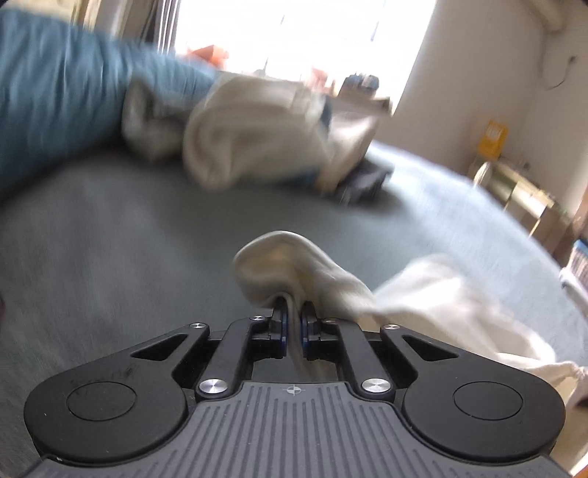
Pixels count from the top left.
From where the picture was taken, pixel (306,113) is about 37.8 cm away.
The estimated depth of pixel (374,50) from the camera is 178.6 cm.
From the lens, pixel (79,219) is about 22.9 cm away.
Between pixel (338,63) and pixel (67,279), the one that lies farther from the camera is pixel (338,63).
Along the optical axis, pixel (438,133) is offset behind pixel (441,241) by 111.4 cm.
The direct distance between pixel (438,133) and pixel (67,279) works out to 194.8 cm.
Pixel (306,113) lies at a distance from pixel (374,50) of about 205.4 cm.
